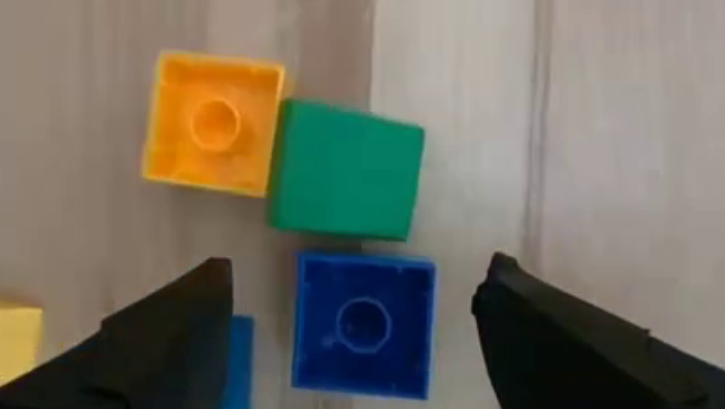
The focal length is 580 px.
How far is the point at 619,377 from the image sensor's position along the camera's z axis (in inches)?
2.75

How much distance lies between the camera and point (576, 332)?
0.258 ft

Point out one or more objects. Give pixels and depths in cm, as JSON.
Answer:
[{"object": "orange square studded block", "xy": [214, 123], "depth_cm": 13.8}, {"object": "dark blue square studded block", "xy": [362, 325], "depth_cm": 13.9}, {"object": "plain green cube", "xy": [348, 168], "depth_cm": 13.3}]

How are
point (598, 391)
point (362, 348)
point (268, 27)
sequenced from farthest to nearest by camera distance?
1. point (268, 27)
2. point (362, 348)
3. point (598, 391)

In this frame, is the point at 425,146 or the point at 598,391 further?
the point at 425,146

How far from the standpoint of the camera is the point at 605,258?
15.6 cm

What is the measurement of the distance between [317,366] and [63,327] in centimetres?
7.6

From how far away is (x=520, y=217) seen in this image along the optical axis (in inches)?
6.15

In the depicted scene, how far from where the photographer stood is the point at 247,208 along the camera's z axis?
0.158 metres

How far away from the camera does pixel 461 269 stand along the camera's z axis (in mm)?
156

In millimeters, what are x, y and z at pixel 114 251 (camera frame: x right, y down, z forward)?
(-70, 13, 159)

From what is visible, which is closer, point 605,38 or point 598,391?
point 598,391

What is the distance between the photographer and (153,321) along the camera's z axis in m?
0.074

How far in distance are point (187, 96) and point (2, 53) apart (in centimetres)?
6.9

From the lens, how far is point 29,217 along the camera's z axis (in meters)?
0.159

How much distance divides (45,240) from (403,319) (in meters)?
0.103

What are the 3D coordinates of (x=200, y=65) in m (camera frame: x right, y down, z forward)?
(-0.039, -0.033, 0.136)

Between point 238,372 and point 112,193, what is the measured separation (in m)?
0.061
